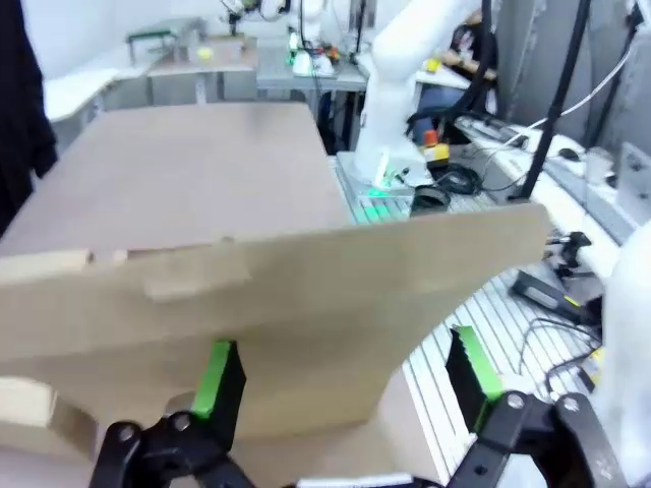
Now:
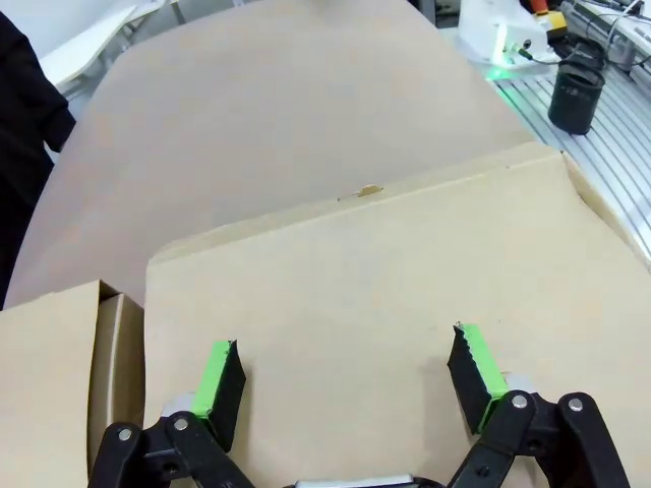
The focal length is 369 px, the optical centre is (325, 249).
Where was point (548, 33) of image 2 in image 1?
[429, 162]
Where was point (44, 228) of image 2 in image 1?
[25, 228]
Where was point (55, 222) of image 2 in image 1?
[35, 227]
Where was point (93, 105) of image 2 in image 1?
[72, 151]
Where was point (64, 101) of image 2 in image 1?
[54, 139]
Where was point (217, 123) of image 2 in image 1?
[159, 192]
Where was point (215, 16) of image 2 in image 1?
[176, 108]
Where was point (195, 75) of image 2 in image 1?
[152, 154]
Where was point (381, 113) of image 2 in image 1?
[261, 207]
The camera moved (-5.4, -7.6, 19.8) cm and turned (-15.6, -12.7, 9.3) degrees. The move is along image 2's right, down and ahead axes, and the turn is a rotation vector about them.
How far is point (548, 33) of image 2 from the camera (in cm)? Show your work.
In image 1: (429, 162)
Lens distortion: too large to triangulate
Depth ≈ 60.6 cm
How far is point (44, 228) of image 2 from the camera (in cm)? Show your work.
In image 1: (25, 228)
Lens distortion: too large to triangulate
Depth ≈ 36.2 cm
